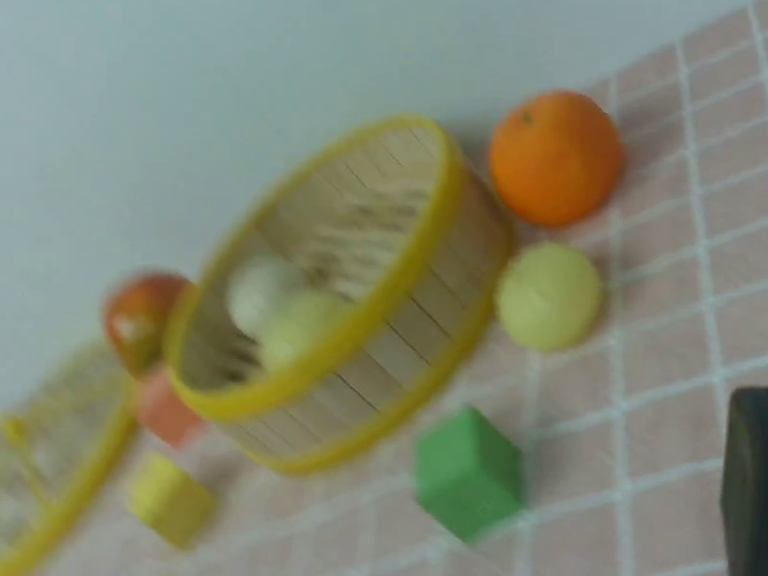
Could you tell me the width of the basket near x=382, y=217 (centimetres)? roughly 19.0 cm
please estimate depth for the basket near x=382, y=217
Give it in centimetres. roughly 53.5 cm
